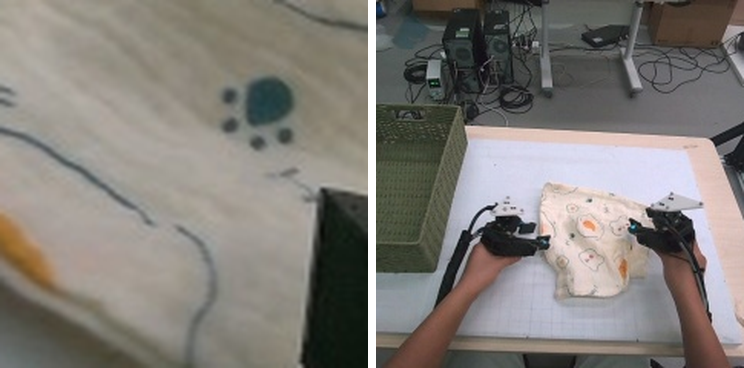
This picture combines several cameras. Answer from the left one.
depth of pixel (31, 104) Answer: About 14.7 centimeters.
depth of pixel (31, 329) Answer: About 12.0 centimeters.
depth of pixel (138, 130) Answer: About 15.4 centimeters.
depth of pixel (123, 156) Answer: About 14.6 centimeters.
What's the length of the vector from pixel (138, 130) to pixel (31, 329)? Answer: About 4.9 centimeters.
